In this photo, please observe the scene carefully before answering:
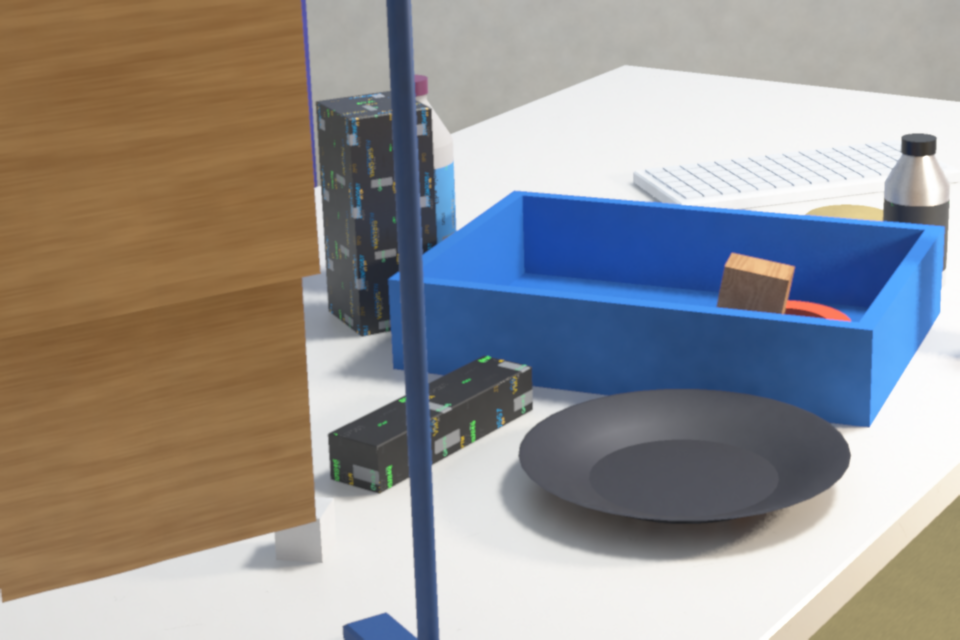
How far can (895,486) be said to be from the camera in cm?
138.1

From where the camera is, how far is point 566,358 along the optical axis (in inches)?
61.29

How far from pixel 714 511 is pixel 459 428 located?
0.209 meters

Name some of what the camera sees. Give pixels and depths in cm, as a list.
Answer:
- block (309,536): 129.6 cm

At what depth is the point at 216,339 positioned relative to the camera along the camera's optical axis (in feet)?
3.375

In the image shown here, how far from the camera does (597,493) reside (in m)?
1.377

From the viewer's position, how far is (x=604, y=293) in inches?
69.61

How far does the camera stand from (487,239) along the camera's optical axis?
1.740 metres

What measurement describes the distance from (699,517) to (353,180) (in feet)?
1.532

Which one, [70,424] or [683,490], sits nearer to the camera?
[70,424]

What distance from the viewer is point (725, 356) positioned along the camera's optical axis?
1504mm

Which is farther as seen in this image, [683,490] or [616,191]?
[616,191]

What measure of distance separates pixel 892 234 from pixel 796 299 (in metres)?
0.102

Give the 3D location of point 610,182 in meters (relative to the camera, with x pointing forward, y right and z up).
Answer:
(2.106, 0.134, 0.141)

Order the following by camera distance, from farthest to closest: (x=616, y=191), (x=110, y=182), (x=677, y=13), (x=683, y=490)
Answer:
(x=677, y=13) > (x=616, y=191) > (x=683, y=490) > (x=110, y=182)

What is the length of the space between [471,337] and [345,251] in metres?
0.165

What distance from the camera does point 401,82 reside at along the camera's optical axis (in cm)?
102.1

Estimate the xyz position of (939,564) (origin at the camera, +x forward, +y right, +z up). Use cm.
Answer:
(314.3, 70.4, -37.5)
